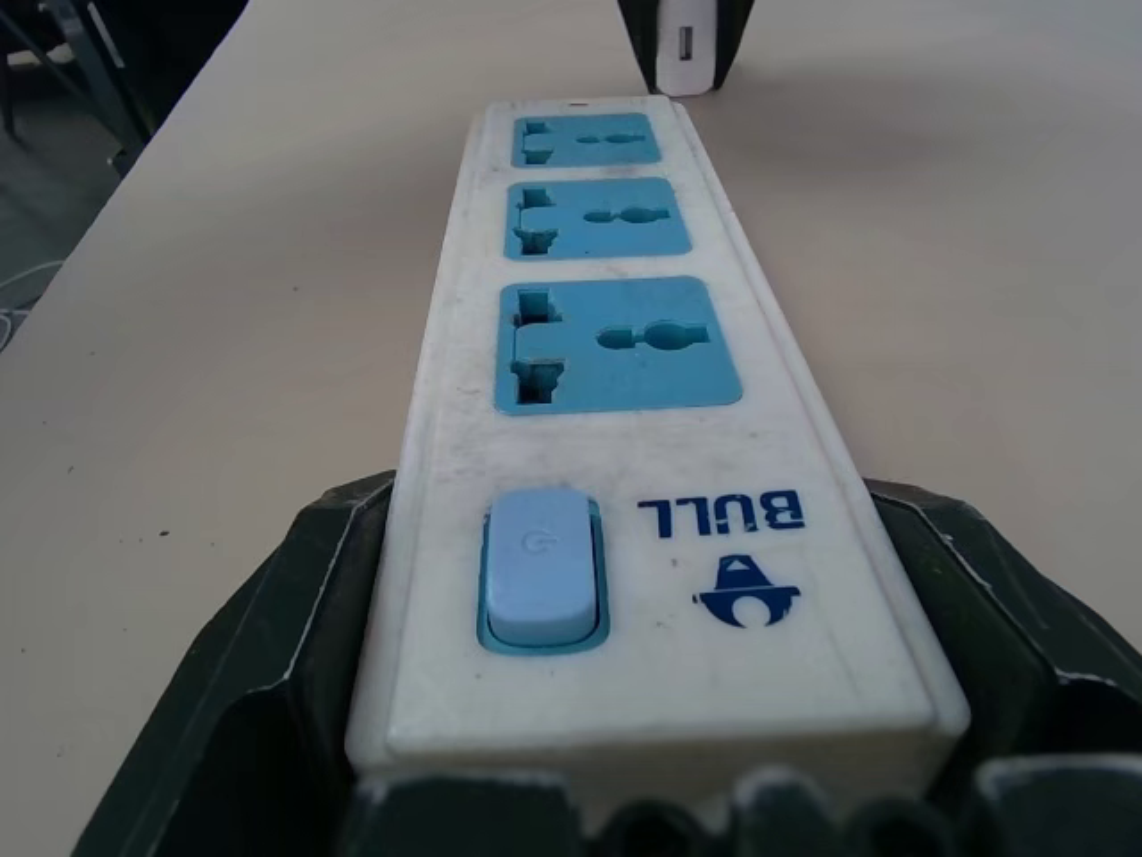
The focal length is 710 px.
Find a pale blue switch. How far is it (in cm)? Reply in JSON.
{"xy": [541, 590], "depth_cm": 6.9}
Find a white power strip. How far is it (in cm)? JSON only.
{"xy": [755, 634], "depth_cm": 6.8}
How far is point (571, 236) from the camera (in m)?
0.13
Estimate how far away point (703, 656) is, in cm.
6.7
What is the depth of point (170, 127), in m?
0.29
